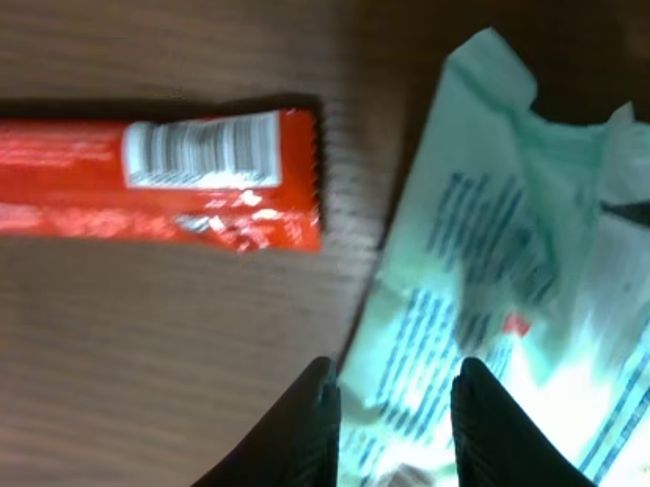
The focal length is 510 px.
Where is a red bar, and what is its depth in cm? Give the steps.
Position in the image: (104, 179)
Edges: (102, 123), (102, 238)
Size in the image = 238 - 123 = 115 px
True size ~ 2.7 cm
Distance from the camera = focal length * true size / size in the image = 510 * 2.7 / 115 = 12.0 cm
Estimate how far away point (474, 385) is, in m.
0.080
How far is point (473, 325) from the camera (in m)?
0.098
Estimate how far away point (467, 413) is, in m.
0.074
